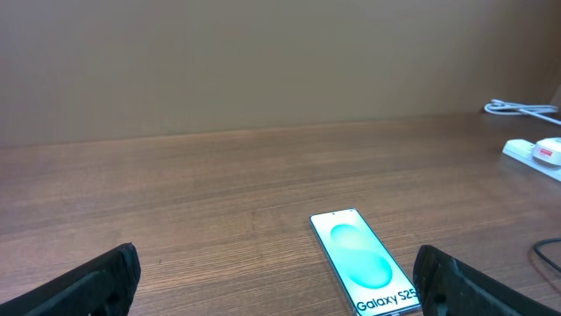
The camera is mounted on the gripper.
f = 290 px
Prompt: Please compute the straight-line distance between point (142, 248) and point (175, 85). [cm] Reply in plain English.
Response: ~33.8 cm

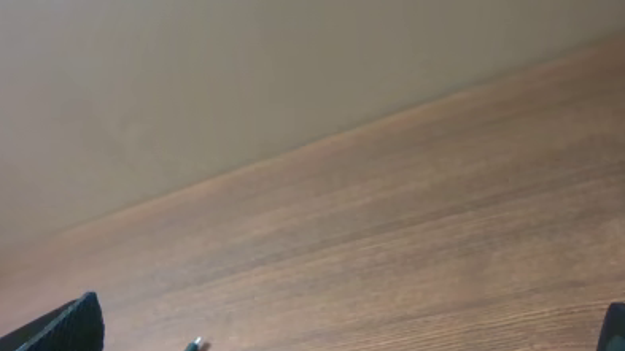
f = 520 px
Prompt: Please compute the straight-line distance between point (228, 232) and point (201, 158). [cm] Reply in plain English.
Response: ~17.9 cm

